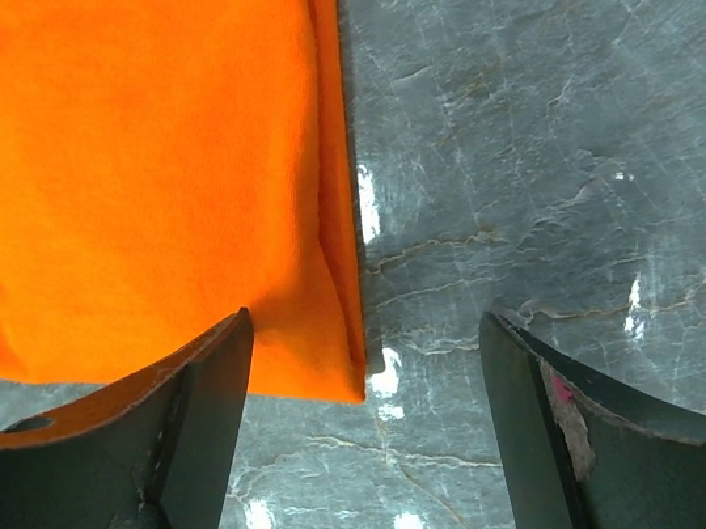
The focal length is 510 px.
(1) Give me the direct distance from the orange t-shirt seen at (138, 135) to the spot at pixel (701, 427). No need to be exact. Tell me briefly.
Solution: Estimated: 15 cm.
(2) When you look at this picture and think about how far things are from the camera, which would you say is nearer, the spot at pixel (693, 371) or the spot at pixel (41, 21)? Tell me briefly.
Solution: The spot at pixel (693, 371), I think.
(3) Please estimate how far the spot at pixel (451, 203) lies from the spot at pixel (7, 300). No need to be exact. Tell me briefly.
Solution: Straight line: 17 cm.
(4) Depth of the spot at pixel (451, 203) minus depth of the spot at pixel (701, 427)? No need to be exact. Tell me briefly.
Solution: 8 cm.
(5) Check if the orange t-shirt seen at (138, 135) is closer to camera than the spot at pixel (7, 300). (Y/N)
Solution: Y.
